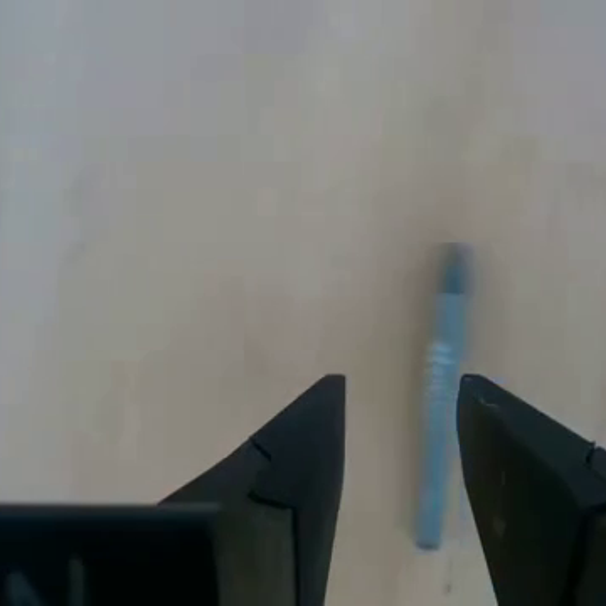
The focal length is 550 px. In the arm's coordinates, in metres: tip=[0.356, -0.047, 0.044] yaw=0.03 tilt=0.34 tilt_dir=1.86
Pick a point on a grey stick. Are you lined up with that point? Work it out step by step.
Grey stick: pixel (440, 396)
Where the gripper would land: (408, 369)
Error right in the picture ≈ 0.010 m
Error up in the picture ≈ -0.008 m
Picture right, in the arm's axes = (cos(yaw), sin(yaw)) = (cos(0.03), sin(0.03)) = (1.000, 0.030)
Picture up, in the arm's axes = (-sin(yaw), cos(yaw)) = (-0.030, 1.000)
Move = error right · picture right + error up · picture up = 0.010 · (1.000, 0.030) + (-0.008) · (-0.030, 1.000) = (0.010, -0.008) m
Goal = tip + move = (0.356, -0.047) + (0.010, -0.008) = (0.366, -0.055) m
Distance to move = √(0.010² + (-0.008)²) = 0.013 m
Lined up (within 0.02 m)? 0.013 < 0.02, so yes
